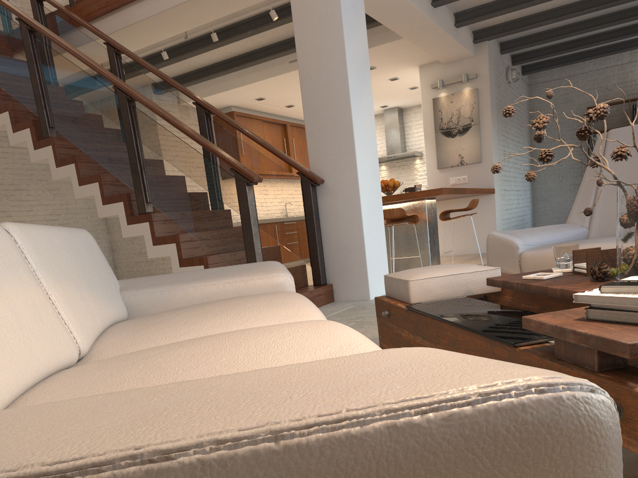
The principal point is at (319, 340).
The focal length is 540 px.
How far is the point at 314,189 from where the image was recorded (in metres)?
4.62

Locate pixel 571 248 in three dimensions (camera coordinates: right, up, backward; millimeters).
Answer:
(898, 326, -1931)

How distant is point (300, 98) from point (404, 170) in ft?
9.88

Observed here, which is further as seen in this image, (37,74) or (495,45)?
(495,45)

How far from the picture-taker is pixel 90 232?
354 inches

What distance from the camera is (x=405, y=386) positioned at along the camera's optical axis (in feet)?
1.36

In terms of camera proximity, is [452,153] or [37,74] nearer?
[37,74]

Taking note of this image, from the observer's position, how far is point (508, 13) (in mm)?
6516

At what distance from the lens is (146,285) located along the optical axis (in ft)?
7.43

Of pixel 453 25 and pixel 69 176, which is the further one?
pixel 453 25

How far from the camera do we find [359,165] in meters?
4.44

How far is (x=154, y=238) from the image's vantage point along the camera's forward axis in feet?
14.2

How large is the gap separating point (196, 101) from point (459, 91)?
4.49 m

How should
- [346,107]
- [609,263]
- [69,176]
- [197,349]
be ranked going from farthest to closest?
[69,176]
[346,107]
[609,263]
[197,349]

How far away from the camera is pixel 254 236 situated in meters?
3.89

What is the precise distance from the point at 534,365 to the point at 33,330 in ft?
3.66

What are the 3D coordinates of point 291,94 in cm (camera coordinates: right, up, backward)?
(-44, 398, -881)

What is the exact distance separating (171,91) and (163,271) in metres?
2.72

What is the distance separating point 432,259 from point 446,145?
2.53m

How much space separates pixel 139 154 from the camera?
4.25 m

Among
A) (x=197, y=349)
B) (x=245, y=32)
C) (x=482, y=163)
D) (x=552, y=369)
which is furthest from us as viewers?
(x=482, y=163)

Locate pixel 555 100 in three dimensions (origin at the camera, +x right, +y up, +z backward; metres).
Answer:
(4.41, 4.47, -10.13)

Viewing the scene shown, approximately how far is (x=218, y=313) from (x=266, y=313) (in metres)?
0.16
